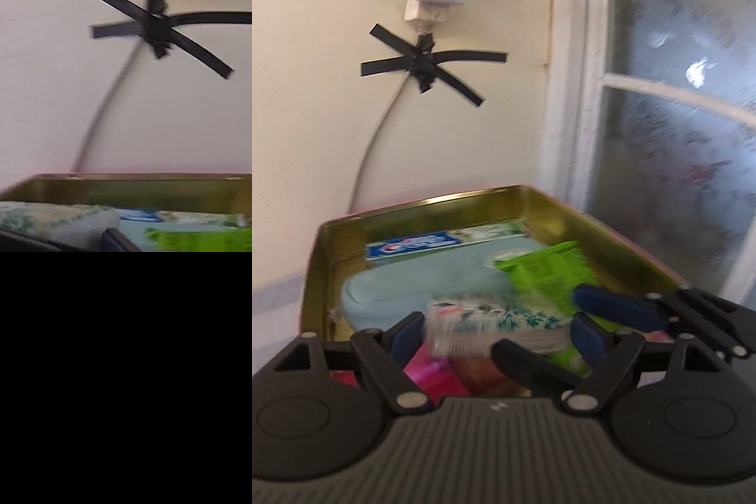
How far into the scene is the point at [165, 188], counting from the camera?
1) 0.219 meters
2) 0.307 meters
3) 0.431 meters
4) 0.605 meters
3) 0.431 meters
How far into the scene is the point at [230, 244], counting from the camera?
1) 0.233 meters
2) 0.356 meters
1) 0.233 meters
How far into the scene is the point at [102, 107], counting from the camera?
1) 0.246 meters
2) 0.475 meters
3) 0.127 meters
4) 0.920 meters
2) 0.475 meters
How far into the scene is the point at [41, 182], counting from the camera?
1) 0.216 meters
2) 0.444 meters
2) 0.444 meters
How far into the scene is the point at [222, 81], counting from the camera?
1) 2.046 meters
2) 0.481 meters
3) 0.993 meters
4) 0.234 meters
2) 0.481 meters
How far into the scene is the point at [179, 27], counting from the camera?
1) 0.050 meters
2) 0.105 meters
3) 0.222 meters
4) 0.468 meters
4) 0.468 meters
